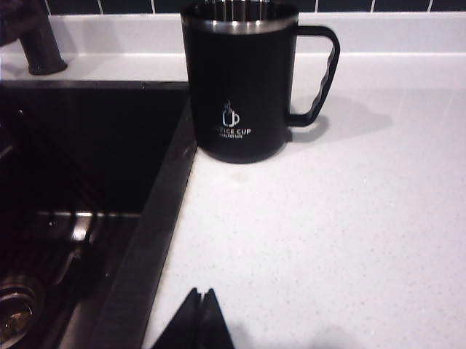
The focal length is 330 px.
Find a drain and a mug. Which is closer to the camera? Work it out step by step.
Drain: pixel (22, 294), depth: about 42.0 cm
Mug: pixel (240, 41), depth: about 21.4 cm
Compare the depths: 21.4 < 42.0
Closer to the camera: mug
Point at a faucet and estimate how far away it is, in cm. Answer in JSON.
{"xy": [25, 22], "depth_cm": 39.3}
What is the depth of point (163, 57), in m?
0.49
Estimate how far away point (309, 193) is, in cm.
24.5
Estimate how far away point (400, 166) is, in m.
0.27
